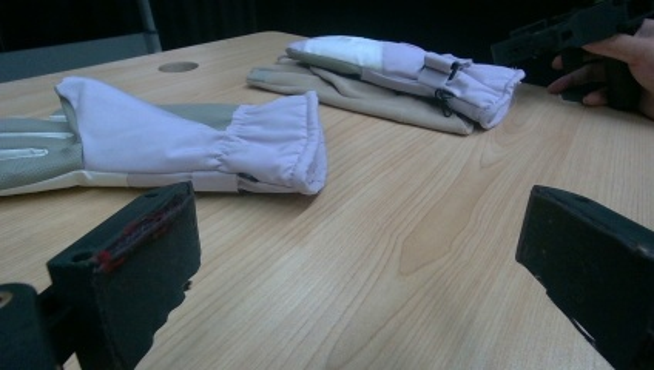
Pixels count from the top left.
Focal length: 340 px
Camera-to-surface at (131,28) range? Round it. -> 1.05m
is the surface at (568,272) further away than 0.048m from cam -> yes
Can you measure the surface at (594,84) to the surface at (131,28)? Round it. -> 1.20m
Does the surface at (290,293) or the surface at (121,341) sit farther from the camera? -> the surface at (290,293)
Taking 0.2m as the threshold, is the surface at (594,84) beyond it from the camera? -> yes
